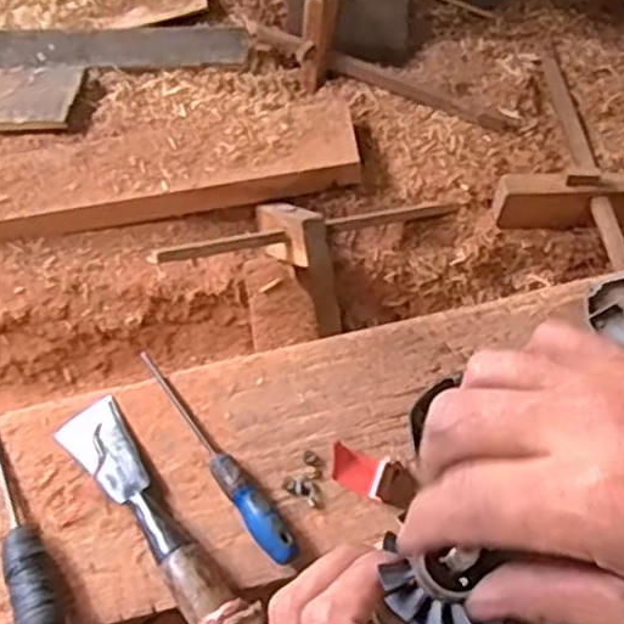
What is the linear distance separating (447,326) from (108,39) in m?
0.60

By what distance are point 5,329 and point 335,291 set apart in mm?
370

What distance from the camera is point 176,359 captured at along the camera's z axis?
0.97 metres

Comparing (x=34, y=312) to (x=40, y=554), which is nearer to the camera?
(x=40, y=554)

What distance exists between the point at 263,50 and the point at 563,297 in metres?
0.53

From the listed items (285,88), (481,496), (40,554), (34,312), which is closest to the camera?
(481,496)

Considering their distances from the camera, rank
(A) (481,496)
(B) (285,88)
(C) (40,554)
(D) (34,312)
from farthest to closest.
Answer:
(B) (285,88) → (D) (34,312) → (C) (40,554) → (A) (481,496)

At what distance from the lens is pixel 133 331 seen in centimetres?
95.6

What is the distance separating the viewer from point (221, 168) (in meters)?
0.94

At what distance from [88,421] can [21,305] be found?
0.822ft

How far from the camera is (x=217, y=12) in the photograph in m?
1.10

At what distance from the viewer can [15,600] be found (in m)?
0.67

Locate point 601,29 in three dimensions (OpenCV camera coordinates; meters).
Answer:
(0.407, -0.397, 1.151)

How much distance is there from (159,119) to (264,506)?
0.52m

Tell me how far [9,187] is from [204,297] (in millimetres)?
249

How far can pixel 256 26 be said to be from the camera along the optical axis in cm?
105.3

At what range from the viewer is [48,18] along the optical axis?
1.10m

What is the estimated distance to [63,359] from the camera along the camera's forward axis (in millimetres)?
963

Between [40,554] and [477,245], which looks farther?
[477,245]

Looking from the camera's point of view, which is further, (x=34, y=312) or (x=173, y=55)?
(x=173, y=55)

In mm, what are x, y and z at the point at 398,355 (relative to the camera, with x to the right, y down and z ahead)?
(80, 40, 759)

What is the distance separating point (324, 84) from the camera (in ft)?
3.40

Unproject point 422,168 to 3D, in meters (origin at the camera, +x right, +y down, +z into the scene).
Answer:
(0.129, -0.167, 0.966)
